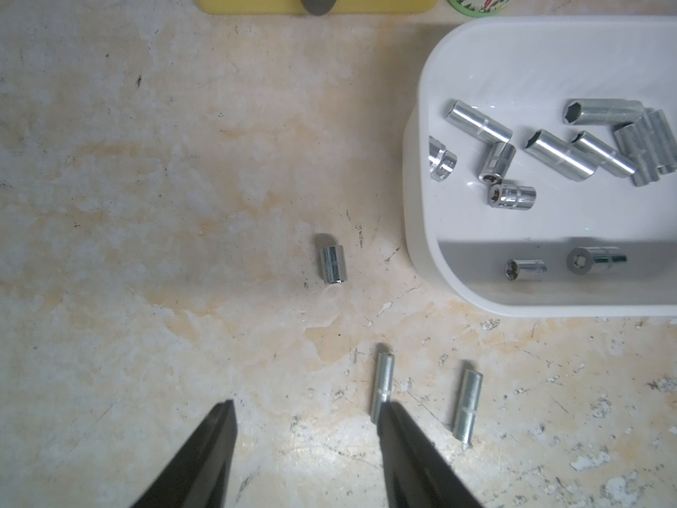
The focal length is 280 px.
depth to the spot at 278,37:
23.2 cm.
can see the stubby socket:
Y.
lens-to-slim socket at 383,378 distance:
20.7 cm.
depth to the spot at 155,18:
22.3 cm.
